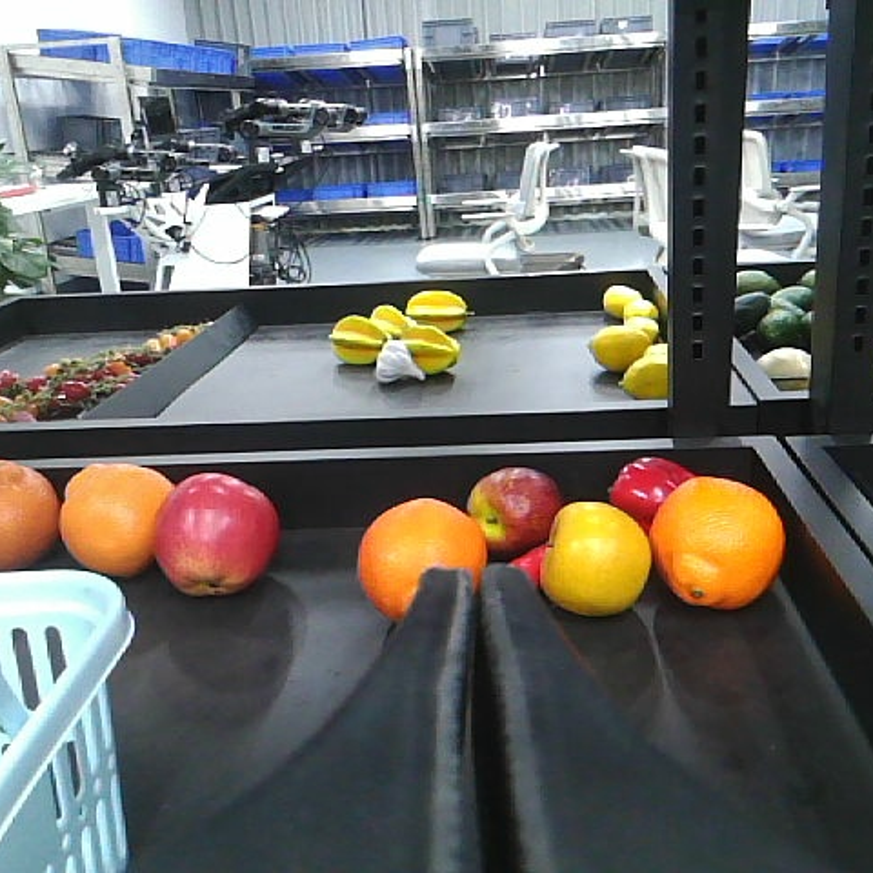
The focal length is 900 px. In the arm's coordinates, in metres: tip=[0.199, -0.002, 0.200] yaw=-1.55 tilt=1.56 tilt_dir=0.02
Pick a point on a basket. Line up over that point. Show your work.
Basket: at (6, 782)
Spot straight below the gripper: below the picture
Error right in the picture ≈ -0.161 m
Error up in the picture ≈ 0.140 m
Picture right, in the arm's axes = (cos(yaw), sin(yaw)) = (cos(-1.55), sin(-1.55)) = (0.021, -1.000)
Picture up, in the arm's axes = (-sin(yaw), cos(yaw)) = (1.000, 0.021)
Move = error right · picture right + error up · picture up = -0.161 · (0.021, -1.000) + 0.140 · (1.000, 0.021) = (0.137, 0.164) m
Target = tip + move = (0.199, -0.002) + (0.137, 0.164) = (0.336, 0.162) m
Length of the move = √(0.137² + 0.164²) = 0.214 m
Lined up to begin with (within 0.02 m)? 0.214 ≥ 0.02, so no
